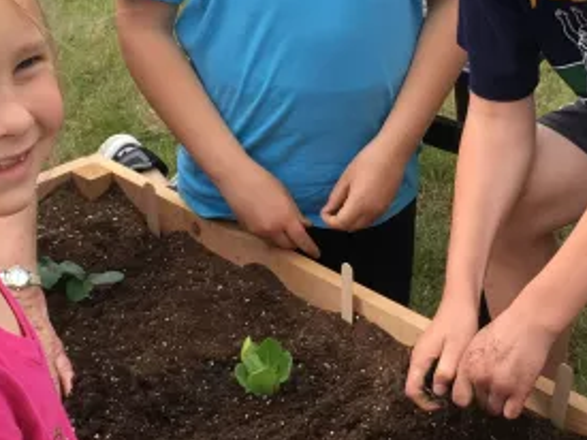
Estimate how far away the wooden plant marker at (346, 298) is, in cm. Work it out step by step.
Edges: (347, 263), (347, 323)
Actual span across the view ≈ 10.2 cm
Span in pixels = 323 − 263 = 60 px
Focal length ≈ 1560 px
Depth = focal length × actual span / span in pixels = 1560 × 10.2 / 60 = 265.2 cm
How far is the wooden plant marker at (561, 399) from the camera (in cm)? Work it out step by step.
Edges: (567, 362), (554, 425)
Actual span across the view ≈ 9.7 cm
Span in pixels = √((567 − 554)² + (425 − 362)²) = 64 px
Depth = focal length × actual span / span in pixels = 1560 × 9.7 / 64 = 236.4 cm
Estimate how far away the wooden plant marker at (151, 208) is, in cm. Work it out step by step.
Edges: (148, 175), (152, 232)
Actual span across the view ≈ 11.3 cm
Span in pixels = √((152 − 148)² + (232 − 175)²) = 57 px
Depth = focal length × actual span / span in pixels = 1560 × 11.3 / 57 = 309.3 cm
